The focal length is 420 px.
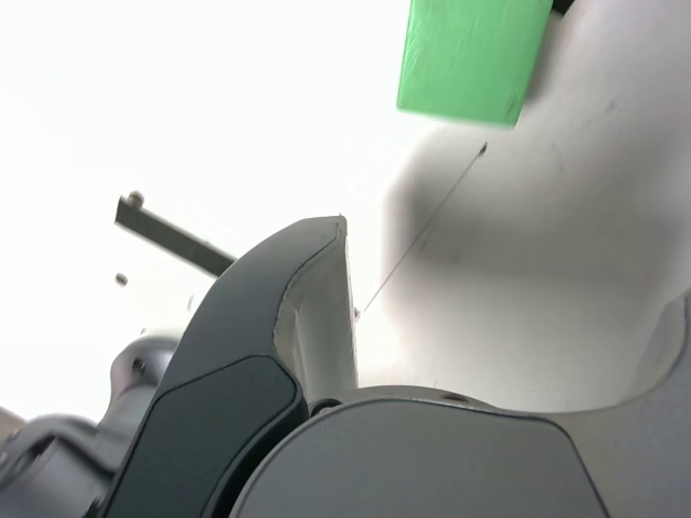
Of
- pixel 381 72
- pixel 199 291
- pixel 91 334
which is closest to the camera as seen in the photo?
pixel 381 72

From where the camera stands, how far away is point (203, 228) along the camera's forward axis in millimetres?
232

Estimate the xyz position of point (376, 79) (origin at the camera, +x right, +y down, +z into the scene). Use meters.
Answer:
(0.014, -0.075, 0.174)

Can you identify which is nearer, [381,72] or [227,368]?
[227,368]

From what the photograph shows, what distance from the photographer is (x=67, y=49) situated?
19.9 cm

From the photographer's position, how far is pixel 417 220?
0.661 ft

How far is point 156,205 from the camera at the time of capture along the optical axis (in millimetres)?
232

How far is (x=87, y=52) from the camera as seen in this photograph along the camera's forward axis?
197 millimetres

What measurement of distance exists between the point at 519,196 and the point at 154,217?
191 millimetres

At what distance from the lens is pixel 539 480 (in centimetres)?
4.9

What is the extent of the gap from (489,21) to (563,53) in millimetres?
52

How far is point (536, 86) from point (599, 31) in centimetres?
2.6

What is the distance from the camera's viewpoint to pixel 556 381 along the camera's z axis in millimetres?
229

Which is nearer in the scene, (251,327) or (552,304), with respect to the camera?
(251,327)

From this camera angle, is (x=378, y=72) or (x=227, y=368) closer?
(x=227, y=368)

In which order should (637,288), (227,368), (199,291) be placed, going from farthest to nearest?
(199,291)
(637,288)
(227,368)

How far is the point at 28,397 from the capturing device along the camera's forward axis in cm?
36.9

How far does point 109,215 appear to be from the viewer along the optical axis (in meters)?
0.243

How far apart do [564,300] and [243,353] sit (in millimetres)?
181

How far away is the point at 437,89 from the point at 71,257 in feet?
0.820

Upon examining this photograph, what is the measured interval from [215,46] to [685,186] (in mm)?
203

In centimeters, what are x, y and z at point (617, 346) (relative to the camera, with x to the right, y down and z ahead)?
(13.8, 4.4, 21.0)

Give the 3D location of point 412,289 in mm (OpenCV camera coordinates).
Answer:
(37, 16, 221)
